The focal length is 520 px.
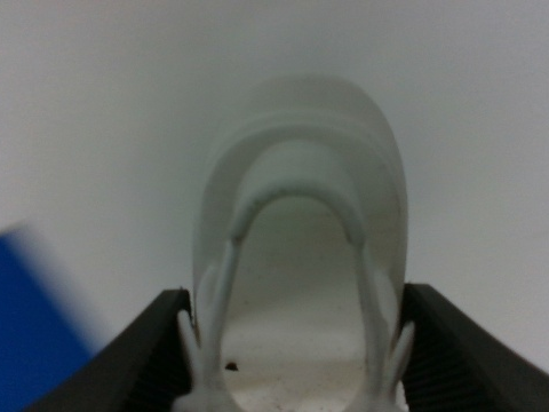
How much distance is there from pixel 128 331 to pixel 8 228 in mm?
125

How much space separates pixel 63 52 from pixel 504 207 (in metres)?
0.17

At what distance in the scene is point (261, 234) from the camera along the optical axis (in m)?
0.12

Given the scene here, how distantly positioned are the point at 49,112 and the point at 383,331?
0.14 m

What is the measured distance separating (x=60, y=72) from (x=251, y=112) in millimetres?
71

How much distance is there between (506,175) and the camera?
188 millimetres

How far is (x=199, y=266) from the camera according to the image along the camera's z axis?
0.20m

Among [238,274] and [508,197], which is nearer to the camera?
[238,274]

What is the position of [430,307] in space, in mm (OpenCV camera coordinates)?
(31, 20, 102)

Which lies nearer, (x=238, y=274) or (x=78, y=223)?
(x=238, y=274)

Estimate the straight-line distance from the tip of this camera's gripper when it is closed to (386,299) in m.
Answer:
0.05

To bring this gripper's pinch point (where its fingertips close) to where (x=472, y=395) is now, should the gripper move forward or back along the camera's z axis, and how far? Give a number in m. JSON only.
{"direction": "back", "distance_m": 0.039}

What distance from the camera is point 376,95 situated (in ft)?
0.60

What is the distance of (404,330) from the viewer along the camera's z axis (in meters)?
0.11

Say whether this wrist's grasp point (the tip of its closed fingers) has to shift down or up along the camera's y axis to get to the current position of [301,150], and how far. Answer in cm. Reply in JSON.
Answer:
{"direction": "up", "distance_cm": 5.1}

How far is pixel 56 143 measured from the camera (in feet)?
0.63

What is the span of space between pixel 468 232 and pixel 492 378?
12.1 cm

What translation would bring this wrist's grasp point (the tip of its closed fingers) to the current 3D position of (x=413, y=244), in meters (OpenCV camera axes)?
(0.045, -0.018, 0.074)

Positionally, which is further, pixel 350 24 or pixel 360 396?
pixel 350 24

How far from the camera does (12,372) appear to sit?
0.666 ft

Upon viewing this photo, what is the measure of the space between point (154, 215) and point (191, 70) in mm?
55

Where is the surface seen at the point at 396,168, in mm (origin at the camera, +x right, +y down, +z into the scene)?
(44, -13, 188)

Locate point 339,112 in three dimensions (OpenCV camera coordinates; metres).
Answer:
(0.023, -0.033, 0.185)

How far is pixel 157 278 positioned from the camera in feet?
0.65

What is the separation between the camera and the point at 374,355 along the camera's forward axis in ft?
0.38
